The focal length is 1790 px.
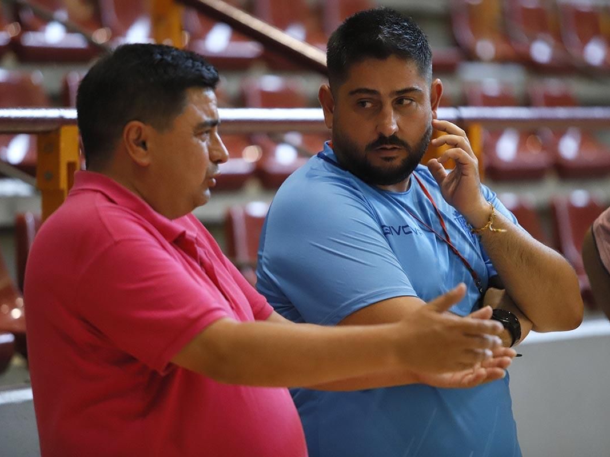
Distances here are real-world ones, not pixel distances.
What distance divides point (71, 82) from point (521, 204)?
7.22ft

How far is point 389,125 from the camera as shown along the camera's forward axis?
10.4 ft

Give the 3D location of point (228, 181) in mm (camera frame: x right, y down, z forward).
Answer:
(-339, -208, 7987)

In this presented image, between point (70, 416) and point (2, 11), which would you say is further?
point (2, 11)

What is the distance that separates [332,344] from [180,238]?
1.38 ft

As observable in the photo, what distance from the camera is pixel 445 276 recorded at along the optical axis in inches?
128

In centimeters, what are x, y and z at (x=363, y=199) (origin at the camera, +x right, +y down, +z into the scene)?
(11, -5, 322)

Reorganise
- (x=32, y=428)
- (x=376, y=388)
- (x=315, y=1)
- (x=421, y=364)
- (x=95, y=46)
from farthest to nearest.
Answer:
(x=315, y=1) > (x=95, y=46) > (x=32, y=428) > (x=376, y=388) > (x=421, y=364)

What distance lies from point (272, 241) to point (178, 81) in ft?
2.49

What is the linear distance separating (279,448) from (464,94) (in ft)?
27.9

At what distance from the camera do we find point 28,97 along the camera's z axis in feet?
23.5

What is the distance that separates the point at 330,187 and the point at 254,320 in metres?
0.49

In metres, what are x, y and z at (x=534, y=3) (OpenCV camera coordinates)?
(1.68, -1.65, 13.11)

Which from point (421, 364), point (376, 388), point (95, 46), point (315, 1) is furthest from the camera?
point (315, 1)

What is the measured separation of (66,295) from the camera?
226cm

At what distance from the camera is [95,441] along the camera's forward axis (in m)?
2.29

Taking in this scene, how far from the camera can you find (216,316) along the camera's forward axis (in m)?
2.17

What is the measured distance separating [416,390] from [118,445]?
0.89 m

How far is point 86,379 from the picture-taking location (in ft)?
7.54

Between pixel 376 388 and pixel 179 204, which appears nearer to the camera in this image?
pixel 179 204

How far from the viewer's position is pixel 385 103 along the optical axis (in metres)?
3.17

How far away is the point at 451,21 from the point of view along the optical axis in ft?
39.5

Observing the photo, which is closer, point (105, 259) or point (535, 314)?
point (105, 259)
